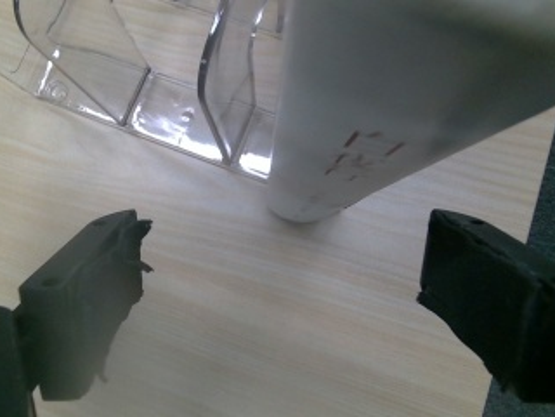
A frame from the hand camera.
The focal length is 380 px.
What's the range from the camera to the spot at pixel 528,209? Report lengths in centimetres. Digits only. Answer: 25
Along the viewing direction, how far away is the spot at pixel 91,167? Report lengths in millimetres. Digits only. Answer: 255
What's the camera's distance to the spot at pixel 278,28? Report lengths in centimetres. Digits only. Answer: 27
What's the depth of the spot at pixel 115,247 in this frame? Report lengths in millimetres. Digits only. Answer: 78
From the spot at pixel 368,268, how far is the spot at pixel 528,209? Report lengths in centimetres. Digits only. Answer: 11
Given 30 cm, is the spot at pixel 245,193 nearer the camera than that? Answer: yes
